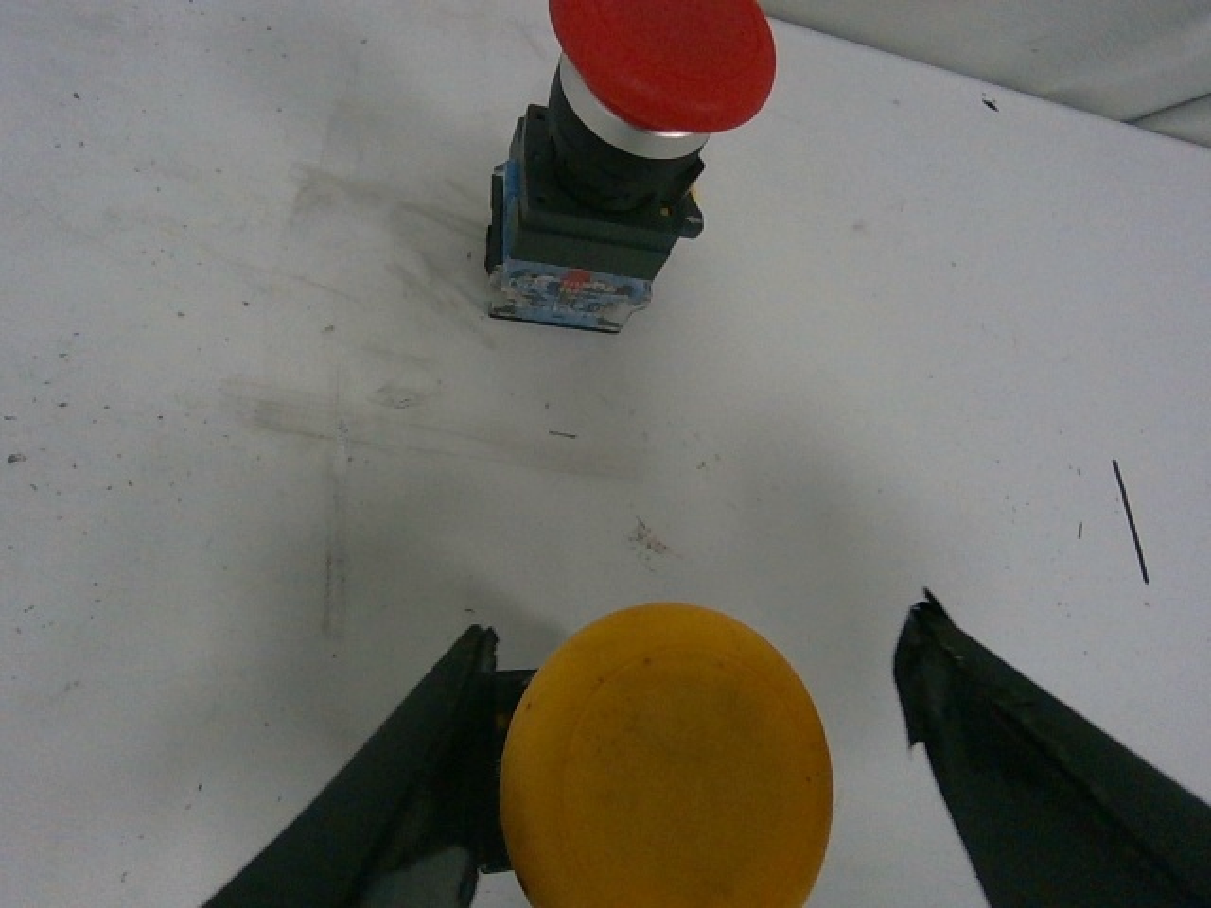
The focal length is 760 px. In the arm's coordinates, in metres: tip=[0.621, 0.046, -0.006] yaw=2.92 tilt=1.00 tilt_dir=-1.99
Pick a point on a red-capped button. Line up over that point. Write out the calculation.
Red-capped button: pixel (644, 114)
Spot straight below the gripper: (666, 632)
Error right in the image ≈ -0.009 m
Error up in the image ≈ 0.074 m
Image right, in the arm's axes = (cos(yaw), sin(yaw)) = (cos(2.92), sin(2.92)) = (-0.976, 0.220)
Image up, in the arm's axes = (-sin(yaw), cos(yaw)) = (-0.220, -0.976)
Move = error right × image right + error up × image up = -0.009 × (-0.976, 0.220) + 0.074 × (-0.220, -0.976) = (-0.007, -0.074) m
New position = tip + move = (0.621, 0.046) + (-0.007, -0.074) = (0.614, -0.028) m
Length of the move = √((-0.007)² + (-0.074)²) = 0.074 m
Already lined up (within 0.02 m)? 0.074 ≥ 0.02, so no
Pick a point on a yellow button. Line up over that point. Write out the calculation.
Yellow button: pixel (666, 757)
Spot straight below the gripper: (666, 632)
Error right in the image ≈ -0.007 m
Error up in the image ≈ -0.017 m
Image right, in the arm's axes = (cos(yaw), sin(yaw)) = (cos(2.92), sin(2.92)) = (-0.976, 0.220)
Image up, in the arm's axes = (-sin(yaw), cos(yaw)) = (-0.220, -0.976)
Move = error right × image right + error up × image up = -0.007 × (-0.976, 0.220) + (-0.017) × (-0.220, -0.976) = (0.011, 0.015) m
New position = tip + move = (0.621, 0.046) + (0.011, 0.015) = (0.632, 0.061) m
Length of the move = √(0.011² + 0.015²) = 0.019 m
Already lined up (within 0.02 m)? 0.019 < 0.02, so yes
